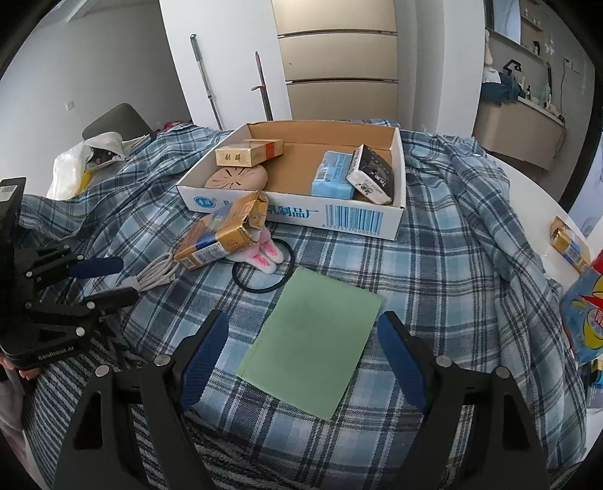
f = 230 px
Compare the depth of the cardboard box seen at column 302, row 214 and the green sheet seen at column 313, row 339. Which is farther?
The cardboard box
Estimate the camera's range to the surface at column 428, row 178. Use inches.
10.0 inches
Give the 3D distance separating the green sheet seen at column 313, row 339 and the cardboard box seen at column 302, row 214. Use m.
0.112 metres
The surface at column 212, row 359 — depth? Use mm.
89 millimetres
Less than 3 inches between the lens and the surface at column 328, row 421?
No
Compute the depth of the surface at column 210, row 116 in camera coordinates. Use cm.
149.9 centimetres
